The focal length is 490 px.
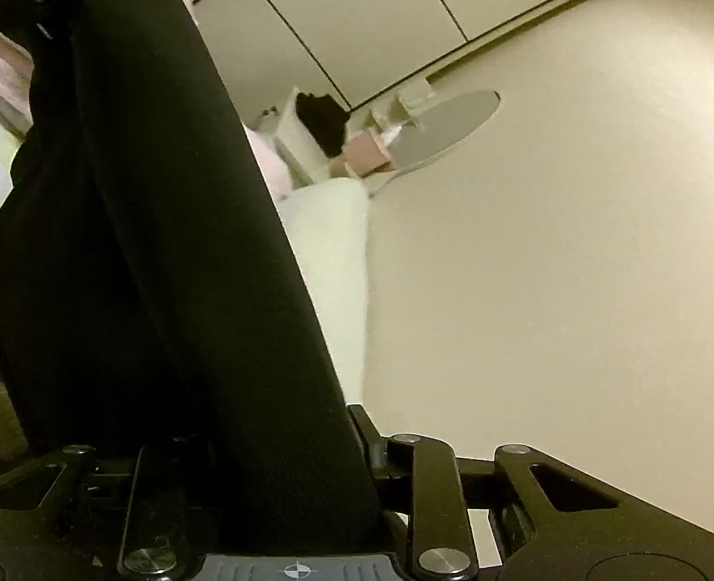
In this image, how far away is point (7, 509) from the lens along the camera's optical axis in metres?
0.058

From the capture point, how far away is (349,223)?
1.190 meters

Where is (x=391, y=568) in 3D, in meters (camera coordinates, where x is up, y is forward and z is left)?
(-0.037, 0.058, -0.006)

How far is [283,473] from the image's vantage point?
0.288 feet

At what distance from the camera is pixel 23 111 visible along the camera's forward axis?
684 mm

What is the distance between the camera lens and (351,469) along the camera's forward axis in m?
0.091

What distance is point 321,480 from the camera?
3.50 inches

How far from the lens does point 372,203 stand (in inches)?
55.16

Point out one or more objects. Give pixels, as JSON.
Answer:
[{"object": "garment", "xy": [164, 234]}]

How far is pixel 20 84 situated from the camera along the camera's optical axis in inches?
26.60

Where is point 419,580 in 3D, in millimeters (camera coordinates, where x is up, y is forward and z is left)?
(-38, 57, -10)
